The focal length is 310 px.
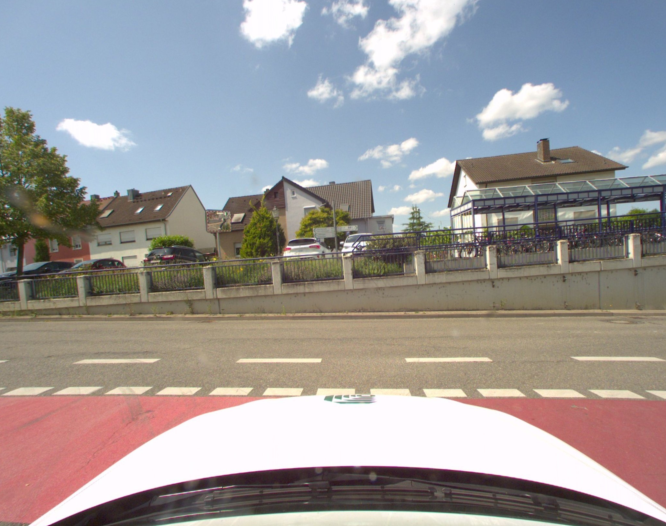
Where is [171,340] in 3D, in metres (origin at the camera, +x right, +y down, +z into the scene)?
(-3.89, 1.86, 7.69)

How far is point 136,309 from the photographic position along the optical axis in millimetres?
12098

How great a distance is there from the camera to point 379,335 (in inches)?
302

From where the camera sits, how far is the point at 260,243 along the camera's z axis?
2693cm

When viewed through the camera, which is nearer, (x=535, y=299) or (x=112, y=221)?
(x=535, y=299)

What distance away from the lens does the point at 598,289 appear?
1082cm

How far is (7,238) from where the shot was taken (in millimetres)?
16754

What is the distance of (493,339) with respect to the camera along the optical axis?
6.96m

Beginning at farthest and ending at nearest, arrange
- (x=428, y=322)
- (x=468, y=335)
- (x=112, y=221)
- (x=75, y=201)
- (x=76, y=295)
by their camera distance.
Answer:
(x=112, y=221), (x=75, y=201), (x=76, y=295), (x=428, y=322), (x=468, y=335)

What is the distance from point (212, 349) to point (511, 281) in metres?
10.0

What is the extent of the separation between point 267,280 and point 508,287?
8.73m

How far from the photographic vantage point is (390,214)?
32.0m

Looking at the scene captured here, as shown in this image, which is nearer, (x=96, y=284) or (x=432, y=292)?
(x=432, y=292)

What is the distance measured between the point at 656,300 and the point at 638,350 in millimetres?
7486

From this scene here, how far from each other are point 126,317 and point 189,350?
22.1 feet

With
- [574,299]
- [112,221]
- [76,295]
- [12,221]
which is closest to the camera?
[574,299]

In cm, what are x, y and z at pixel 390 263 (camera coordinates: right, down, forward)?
(214, 3, 1147)

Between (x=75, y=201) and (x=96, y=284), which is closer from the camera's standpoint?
(x=96, y=284)

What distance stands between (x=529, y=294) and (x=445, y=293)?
302cm

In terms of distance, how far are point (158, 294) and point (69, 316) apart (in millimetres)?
3646

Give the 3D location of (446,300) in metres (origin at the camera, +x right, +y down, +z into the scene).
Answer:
(4.08, 1.34, 11.04)

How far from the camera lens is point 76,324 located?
11.2 meters

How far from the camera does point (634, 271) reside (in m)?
10.7
